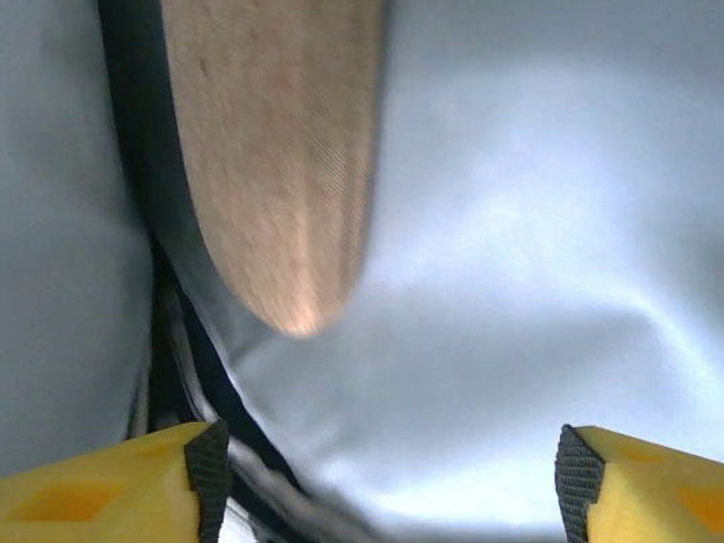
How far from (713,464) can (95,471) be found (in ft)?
0.281

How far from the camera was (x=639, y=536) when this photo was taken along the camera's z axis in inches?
2.55

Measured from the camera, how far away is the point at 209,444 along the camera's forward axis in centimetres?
8.6

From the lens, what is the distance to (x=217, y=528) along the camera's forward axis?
91mm

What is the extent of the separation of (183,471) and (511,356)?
0.092 m

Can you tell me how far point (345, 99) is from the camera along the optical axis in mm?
130

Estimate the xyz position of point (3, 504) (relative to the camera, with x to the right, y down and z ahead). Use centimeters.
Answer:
(-4.3, 2.8, 6.6)

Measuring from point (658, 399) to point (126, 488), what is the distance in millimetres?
109

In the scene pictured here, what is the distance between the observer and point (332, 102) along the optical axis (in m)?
0.129

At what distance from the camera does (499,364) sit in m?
0.145

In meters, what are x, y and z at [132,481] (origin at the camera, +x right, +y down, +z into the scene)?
(-0.030, 0.027, 0.071)

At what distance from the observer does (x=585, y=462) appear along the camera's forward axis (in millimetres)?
81

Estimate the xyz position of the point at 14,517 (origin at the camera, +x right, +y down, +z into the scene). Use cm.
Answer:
(-4.0, 2.9, 6.4)

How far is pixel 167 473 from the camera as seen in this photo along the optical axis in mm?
73

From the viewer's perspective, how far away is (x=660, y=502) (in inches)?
2.51
